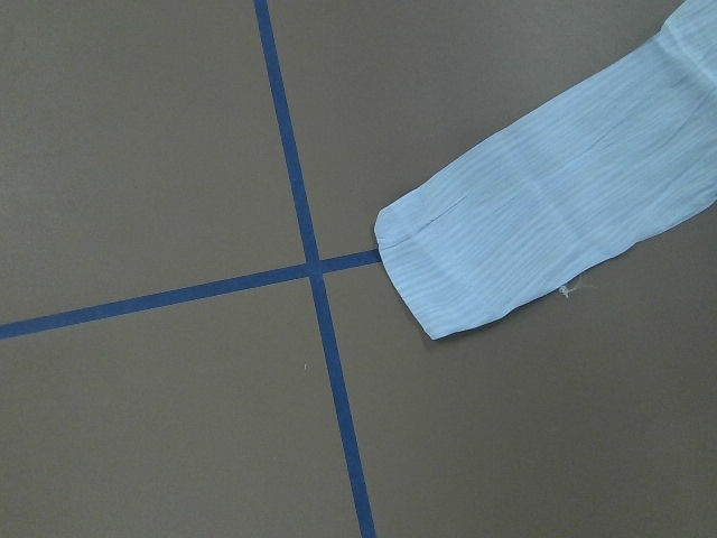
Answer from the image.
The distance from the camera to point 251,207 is 38.5 cm.
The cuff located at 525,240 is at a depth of 38.9 cm.
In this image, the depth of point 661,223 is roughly 39.6 cm.
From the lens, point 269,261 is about 38.0 cm away.
